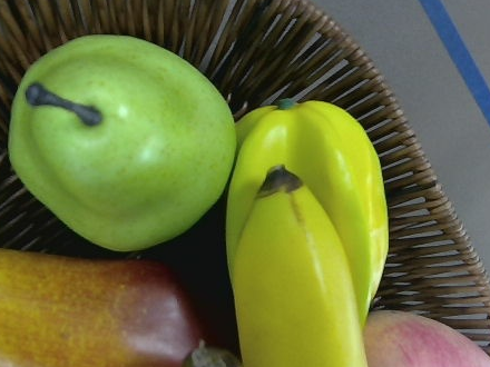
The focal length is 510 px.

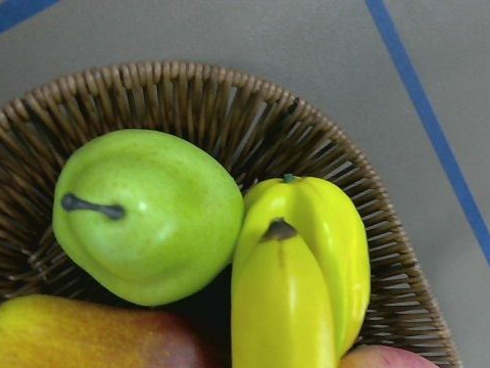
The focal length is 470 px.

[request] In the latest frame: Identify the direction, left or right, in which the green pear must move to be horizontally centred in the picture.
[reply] right
